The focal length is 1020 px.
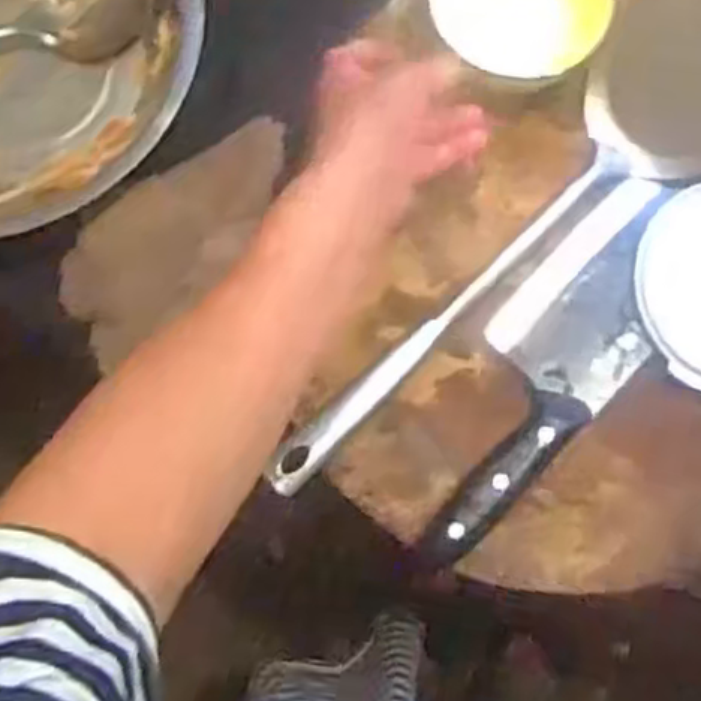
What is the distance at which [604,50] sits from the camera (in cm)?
60.3

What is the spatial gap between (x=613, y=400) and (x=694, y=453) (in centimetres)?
6.7

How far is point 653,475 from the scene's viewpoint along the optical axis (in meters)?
0.61

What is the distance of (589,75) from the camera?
60.9cm

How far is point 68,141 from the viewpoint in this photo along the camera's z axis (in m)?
0.73

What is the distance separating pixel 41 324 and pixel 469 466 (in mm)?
283

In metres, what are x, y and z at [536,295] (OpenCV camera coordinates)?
(0.113, -0.034, 0.611)

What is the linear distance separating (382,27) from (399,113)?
0.16 m

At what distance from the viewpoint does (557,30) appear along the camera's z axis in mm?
589

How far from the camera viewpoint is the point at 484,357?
1.998 ft

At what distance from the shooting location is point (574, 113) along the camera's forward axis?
61.3 centimetres

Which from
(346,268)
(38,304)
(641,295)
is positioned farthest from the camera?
(38,304)

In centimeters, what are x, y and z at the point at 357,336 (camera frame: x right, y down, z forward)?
(0.5, -1.0, 61.9)

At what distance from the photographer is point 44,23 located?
2.412ft

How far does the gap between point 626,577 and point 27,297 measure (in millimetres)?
401

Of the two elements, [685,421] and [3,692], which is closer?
[3,692]

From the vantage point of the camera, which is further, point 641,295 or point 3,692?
point 641,295

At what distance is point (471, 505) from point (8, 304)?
30.4cm

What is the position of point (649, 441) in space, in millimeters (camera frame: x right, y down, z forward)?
(178, 53, 603)

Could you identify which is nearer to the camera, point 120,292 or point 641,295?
point 641,295

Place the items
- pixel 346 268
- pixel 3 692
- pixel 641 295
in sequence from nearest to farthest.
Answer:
pixel 3 692 < pixel 346 268 < pixel 641 295

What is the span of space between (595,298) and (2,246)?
35.4cm

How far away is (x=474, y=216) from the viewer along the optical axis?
61.6cm
